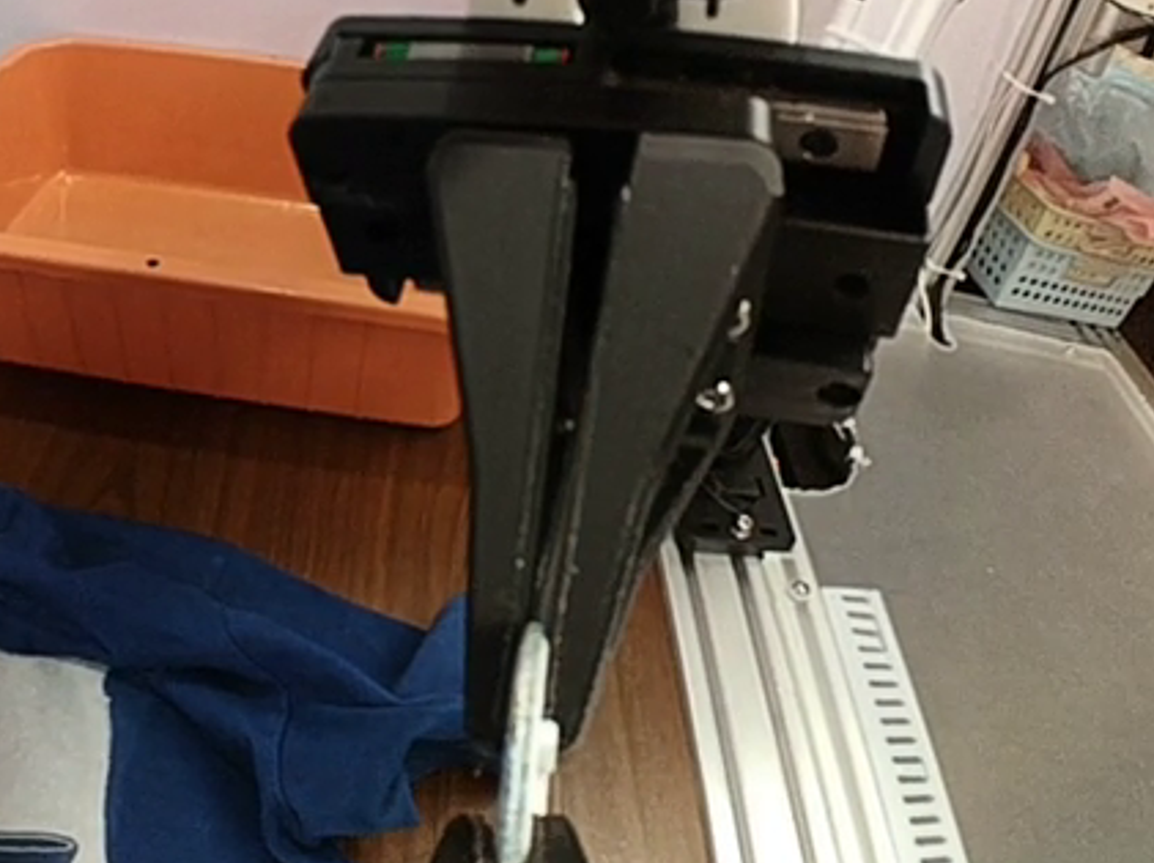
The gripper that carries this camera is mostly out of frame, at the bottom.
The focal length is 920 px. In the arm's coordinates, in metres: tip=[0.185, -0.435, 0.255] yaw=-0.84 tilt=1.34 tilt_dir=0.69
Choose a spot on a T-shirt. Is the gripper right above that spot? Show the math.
T-shirt: at (1, 749)
Where the gripper would land: (508, 856)
Gap right in the image ≈ -0.160 m
Gap up in the image ≈ 0.112 m
Image right, in the arm's axes = (cos(yaw), sin(yaw)) = (cos(-0.84), sin(-0.84)) = (0.667, -0.745)
Image up, in the arm's axes = (-sin(yaw), cos(yaw)) = (0.745, 0.667)
Move = gap right × image right + gap up × image up = -0.160 × (0.667, -0.745) + 0.112 × (0.745, 0.667) = (-0.023, 0.194) m
New position = tip + move = (0.185, -0.435) + (-0.023, 0.194) = (0.162, -0.241) m
Length of the move = √((-0.023)² + 0.194²) = 0.195 m
Lined up (within 0.02 m)? 0.195 ≥ 0.02, so no
